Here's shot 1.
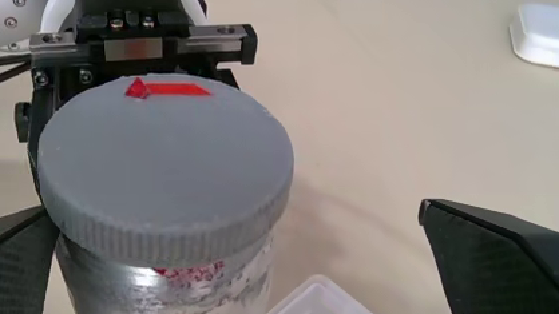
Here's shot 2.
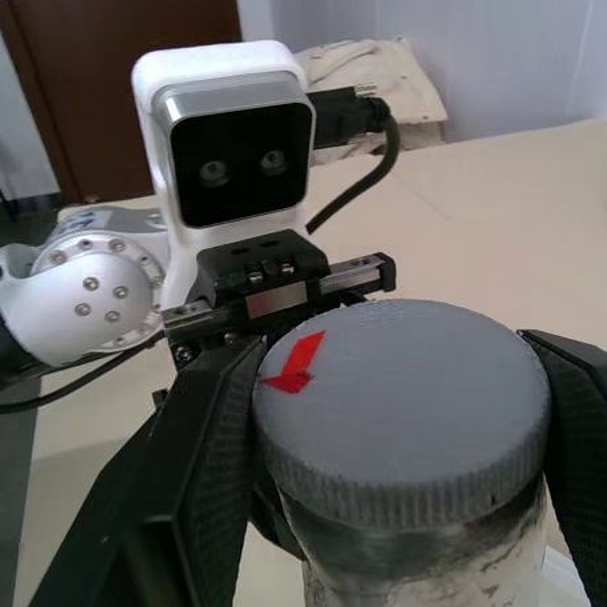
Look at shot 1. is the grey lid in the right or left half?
left
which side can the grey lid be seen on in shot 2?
right
